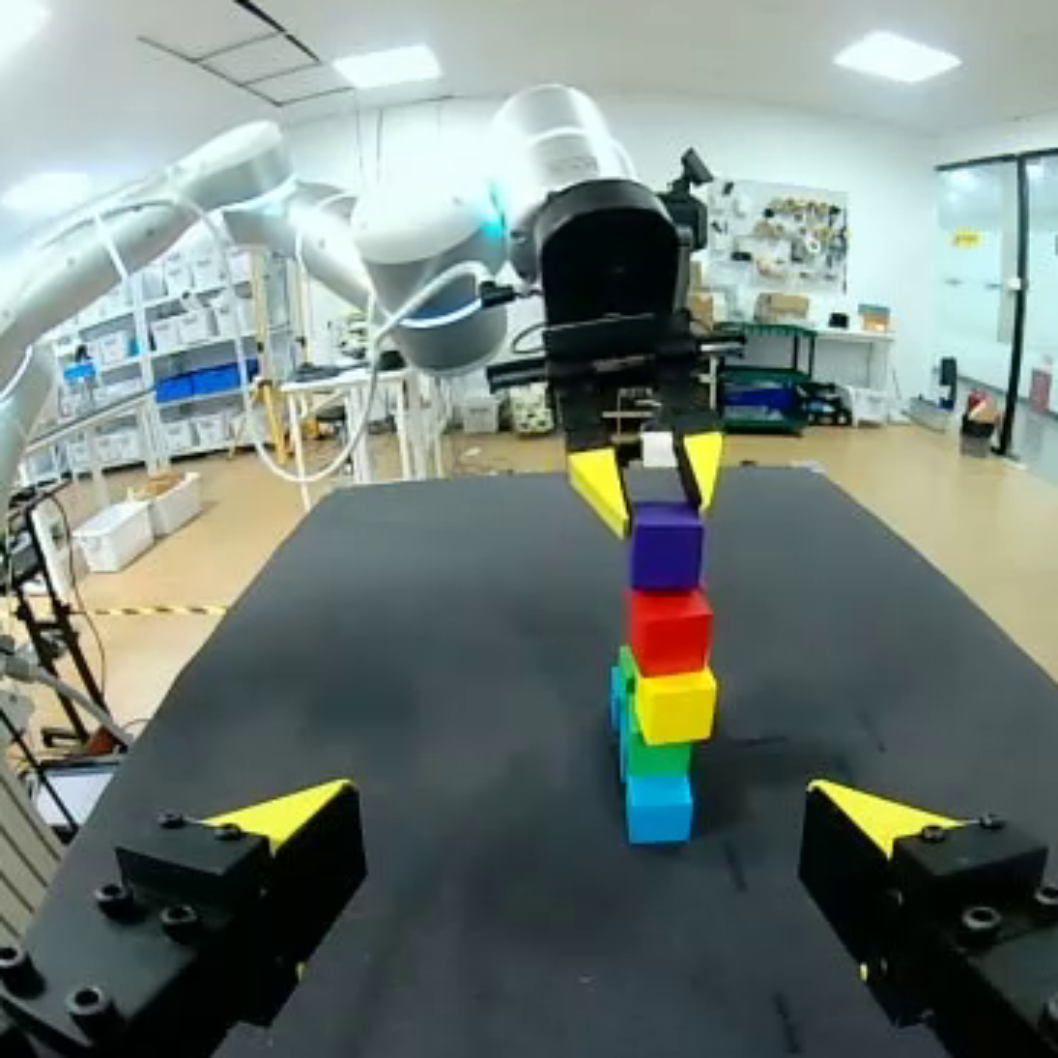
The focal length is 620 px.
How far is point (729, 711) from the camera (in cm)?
37.8
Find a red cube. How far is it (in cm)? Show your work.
Position in the image: (673, 624)
Edges: (630, 631), (711, 631)
Size in pixels = 711 - 630 = 81 px
Physical size: about 3.5 cm
Distance = focal length * physical size / size in pixels = 620 * 3.5 / 81 = 26.8 cm
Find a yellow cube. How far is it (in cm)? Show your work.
Position in the image: (673, 700)
Edges: (635, 712), (713, 703)
Size in pixels = sqrt((713 - 635)^2 + (712 - 703)^2) = 79 px
Physical size: about 3.4 cm
Distance = focal length * physical size / size in pixels = 620 * 3.4 / 79 = 26.7 cm
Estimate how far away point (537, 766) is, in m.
0.336
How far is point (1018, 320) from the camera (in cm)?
341.7
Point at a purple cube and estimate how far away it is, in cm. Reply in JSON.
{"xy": [665, 526], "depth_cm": 25.3}
